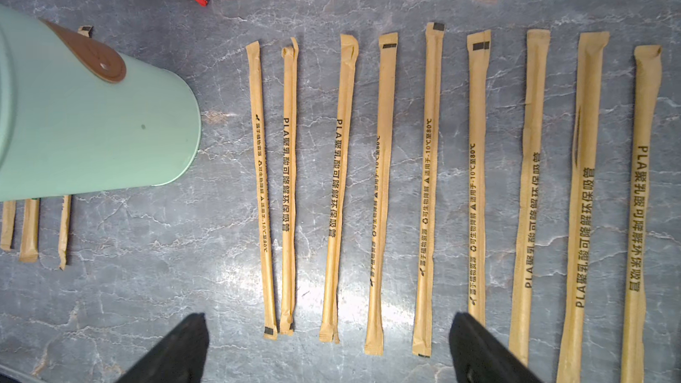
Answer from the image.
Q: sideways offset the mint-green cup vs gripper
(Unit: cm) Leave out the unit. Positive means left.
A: 14.7
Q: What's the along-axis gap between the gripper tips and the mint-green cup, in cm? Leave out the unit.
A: 7.0
